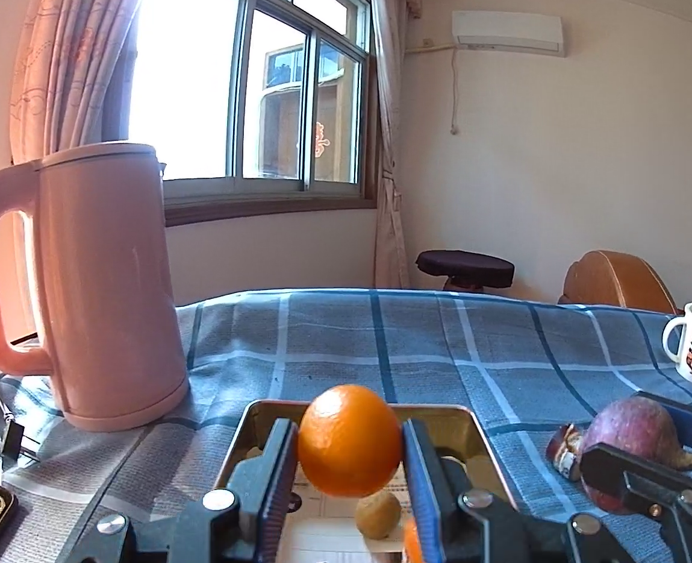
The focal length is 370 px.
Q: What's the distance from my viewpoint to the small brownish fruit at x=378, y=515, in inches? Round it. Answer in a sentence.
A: The small brownish fruit at x=378, y=515 sits 7 inches from the camera.
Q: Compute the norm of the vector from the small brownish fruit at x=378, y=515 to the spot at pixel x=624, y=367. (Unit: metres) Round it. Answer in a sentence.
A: Measured in 3D, the distance from the small brownish fruit at x=378, y=515 to the spot at pixel x=624, y=367 is 0.41 metres.
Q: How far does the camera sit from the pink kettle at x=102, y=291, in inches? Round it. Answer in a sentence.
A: The camera is separated from the pink kettle at x=102, y=291 by 9 inches.
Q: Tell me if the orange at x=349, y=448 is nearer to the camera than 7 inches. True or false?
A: True.
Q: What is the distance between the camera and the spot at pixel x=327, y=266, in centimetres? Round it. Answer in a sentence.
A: The camera sees the spot at pixel x=327, y=266 at a depth of 201 centimetres.
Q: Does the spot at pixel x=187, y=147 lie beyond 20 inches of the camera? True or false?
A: True.
